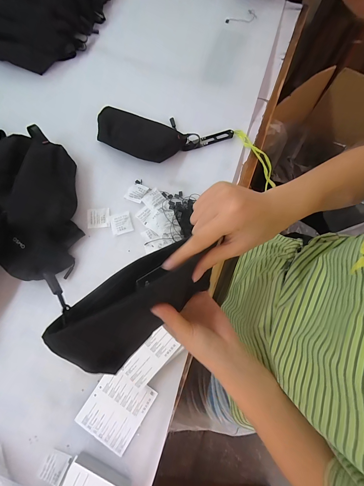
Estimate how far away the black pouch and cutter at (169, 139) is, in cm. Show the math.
Edge pixels: (98, 114), (231, 137)
Actual size across the line of sight ~ 28.2 cm
Apparent size = sqrt((231 - 98)**2 + (137 - 114)**2) = 135 px
Focal length ~ 230 px
Distance = focal length * actual size / apparent size = 230 * 28.2 / 135 = 48.0 cm
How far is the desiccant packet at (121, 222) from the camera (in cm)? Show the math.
Edge pixels: (110, 227), (131, 221)
Actual size across the line of sight ~ 4.2 cm
Apparent size = sqrt((131 - 110)**2 + (227 - 221)**2) = 22 px
Distance = focal length * actual size / apparent size = 230 * 4.2 / 22 = 43.9 cm
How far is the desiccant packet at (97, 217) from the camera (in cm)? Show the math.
Edge pixels: (87, 217), (110, 217)
Actual size across the line of sight ~ 4.5 cm
Apparent size = 110 - 87 = 23 px
Distance = focal length * actual size / apparent size = 230 * 4.5 / 23 = 45.0 cm
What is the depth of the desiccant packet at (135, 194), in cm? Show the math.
Edge pixels: (141, 184), (131, 201)
Actual size across the line of sight ~ 3.9 cm
Apparent size = sqrt((141 - 131)**2 + (201 - 184)**2) = 20 px
Distance = focal length * actual size / apparent size = 230 * 3.9 / 20 = 44.9 cm
